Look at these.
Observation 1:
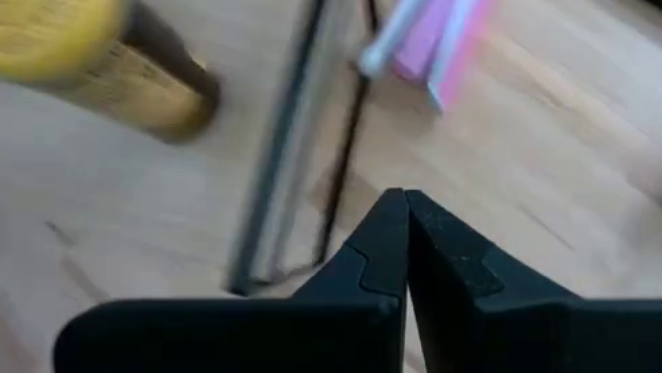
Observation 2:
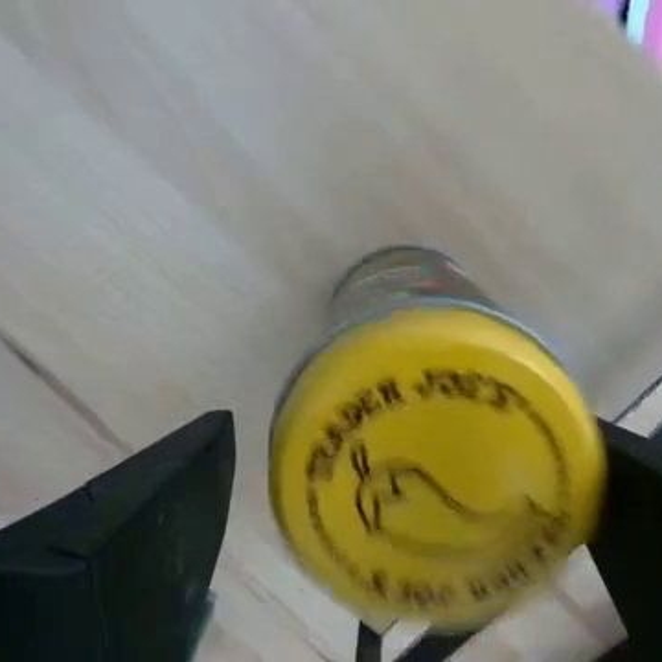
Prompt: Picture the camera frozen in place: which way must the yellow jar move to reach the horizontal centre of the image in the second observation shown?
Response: Left

